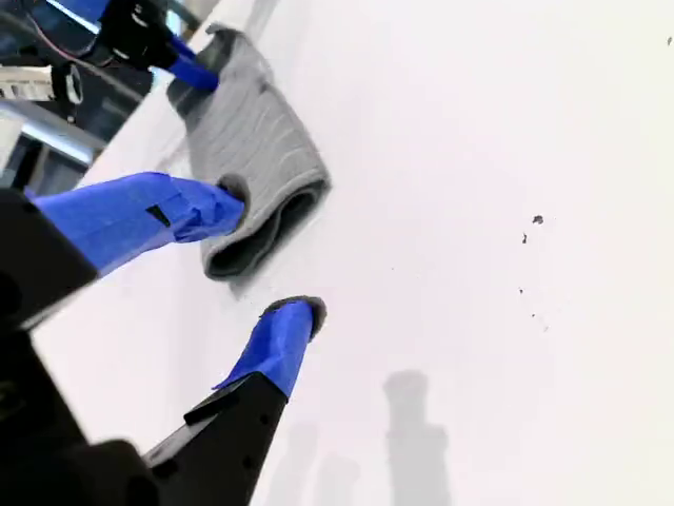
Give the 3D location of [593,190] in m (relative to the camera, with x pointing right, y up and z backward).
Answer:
(0.091, 0.023, -0.173)

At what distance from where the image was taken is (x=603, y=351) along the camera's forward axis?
0.497 feet

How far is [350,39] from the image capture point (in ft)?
1.071

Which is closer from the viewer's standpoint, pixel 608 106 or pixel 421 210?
pixel 608 106

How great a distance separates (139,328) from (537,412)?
31.6 centimetres

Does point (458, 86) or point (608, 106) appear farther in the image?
point (458, 86)

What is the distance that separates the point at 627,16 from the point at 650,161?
6.8 cm

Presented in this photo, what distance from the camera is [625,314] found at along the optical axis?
15.1cm

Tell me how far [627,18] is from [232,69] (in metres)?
0.346

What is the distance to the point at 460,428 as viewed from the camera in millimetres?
173

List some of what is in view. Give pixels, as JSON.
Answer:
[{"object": "towel", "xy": [254, 158]}]

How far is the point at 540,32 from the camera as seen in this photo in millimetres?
216

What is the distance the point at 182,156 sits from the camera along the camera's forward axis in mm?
443

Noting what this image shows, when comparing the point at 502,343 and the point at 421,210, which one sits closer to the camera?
the point at 502,343

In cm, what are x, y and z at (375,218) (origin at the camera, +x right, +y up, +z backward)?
(1.8, 1.7, -24.5)

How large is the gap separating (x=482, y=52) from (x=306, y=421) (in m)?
0.198

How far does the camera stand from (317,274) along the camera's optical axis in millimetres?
260

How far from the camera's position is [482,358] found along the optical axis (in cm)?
17.8
